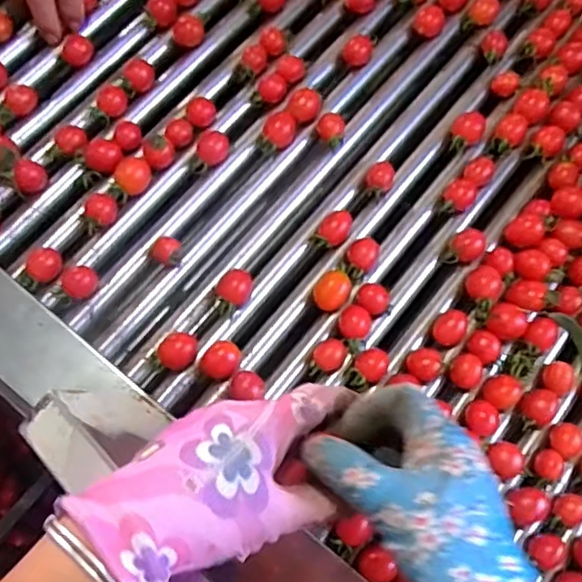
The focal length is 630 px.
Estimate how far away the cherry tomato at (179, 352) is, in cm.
49.8
